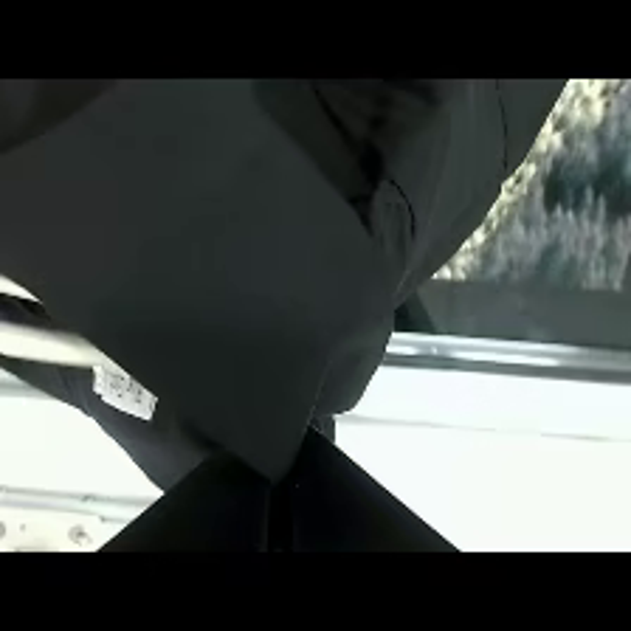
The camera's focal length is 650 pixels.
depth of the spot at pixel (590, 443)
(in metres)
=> Around 0.45 meters.
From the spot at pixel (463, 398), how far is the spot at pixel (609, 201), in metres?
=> They're about 0.15 meters apart.
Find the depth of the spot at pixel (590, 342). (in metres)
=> It's 0.42 meters away.
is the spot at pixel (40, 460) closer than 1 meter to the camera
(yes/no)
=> Yes.
